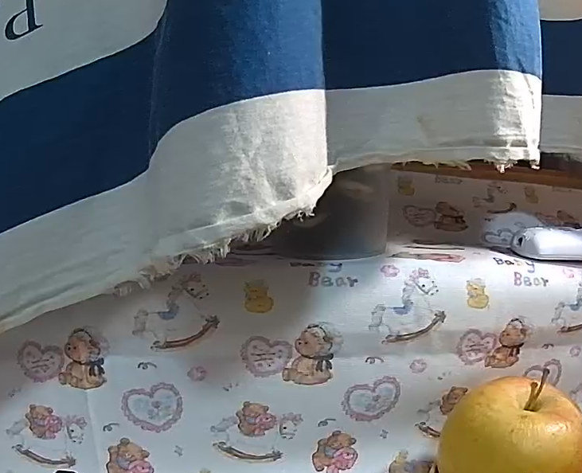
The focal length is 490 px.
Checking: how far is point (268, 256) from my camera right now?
I'd estimate 294 mm.
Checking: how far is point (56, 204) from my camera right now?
I'd estimate 207 mm.
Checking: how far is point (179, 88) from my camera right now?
I'd estimate 176 mm.
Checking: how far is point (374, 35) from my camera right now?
I'd estimate 239 mm.
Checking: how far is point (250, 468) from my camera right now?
I'd estimate 279 mm.
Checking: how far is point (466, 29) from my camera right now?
I'd estimate 218 mm.
